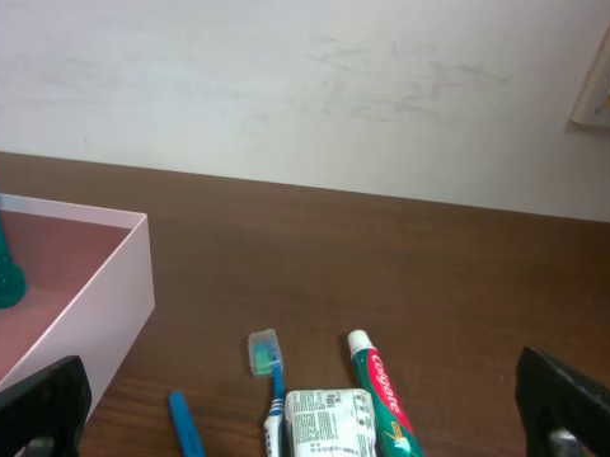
The z-distance from the camera to the point at (533, 147) is 586 mm.
Along the camera's viewing axis, the point at (87, 399) is 93 mm out.
Of the point at (151, 296) and the point at (589, 163), the one with the larger depth is the point at (589, 163).
